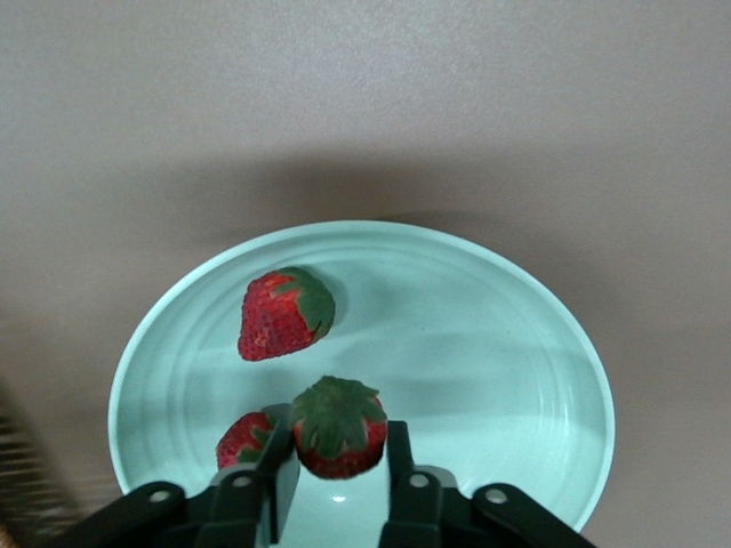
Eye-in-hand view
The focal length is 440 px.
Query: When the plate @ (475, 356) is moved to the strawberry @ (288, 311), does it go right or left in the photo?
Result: Left.
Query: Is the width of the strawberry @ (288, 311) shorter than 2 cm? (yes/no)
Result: No.
